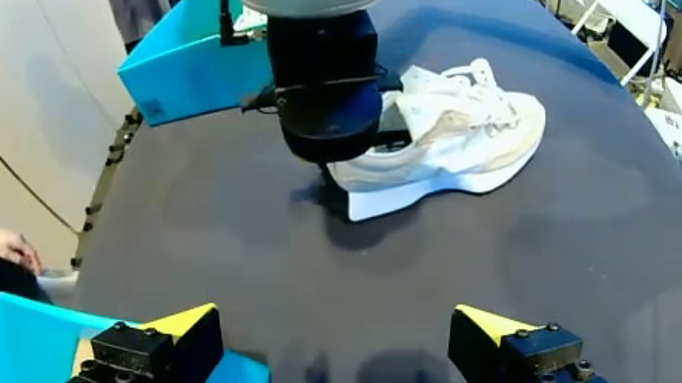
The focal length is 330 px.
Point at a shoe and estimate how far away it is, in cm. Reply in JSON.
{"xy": [475, 133], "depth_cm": 30.5}
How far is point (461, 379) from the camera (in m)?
0.239
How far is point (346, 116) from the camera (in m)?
0.196
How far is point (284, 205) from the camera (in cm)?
38.9
